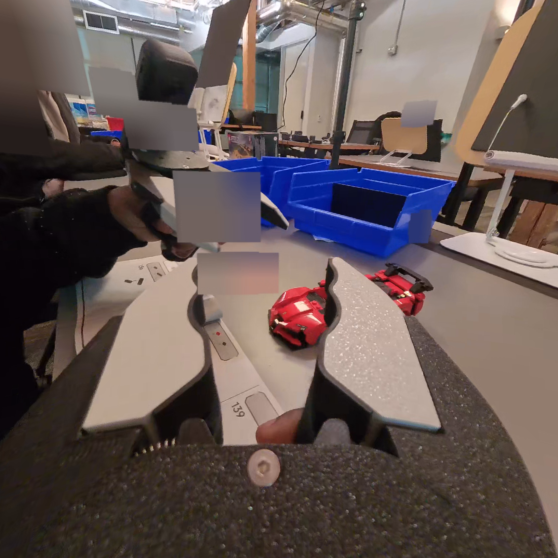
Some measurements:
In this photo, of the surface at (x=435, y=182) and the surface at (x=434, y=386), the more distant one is the surface at (x=435, y=182).
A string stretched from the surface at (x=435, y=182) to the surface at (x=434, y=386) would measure six hundred forty-eight millimetres.
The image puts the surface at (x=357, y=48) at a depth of five thousand twenty-seven millimetres.
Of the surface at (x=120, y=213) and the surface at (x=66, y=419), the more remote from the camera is the surface at (x=120, y=213).
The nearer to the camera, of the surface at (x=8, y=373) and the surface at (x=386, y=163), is the surface at (x=8, y=373).
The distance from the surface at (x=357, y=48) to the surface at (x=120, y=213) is six thousand four hundred sixty-two millimetres.
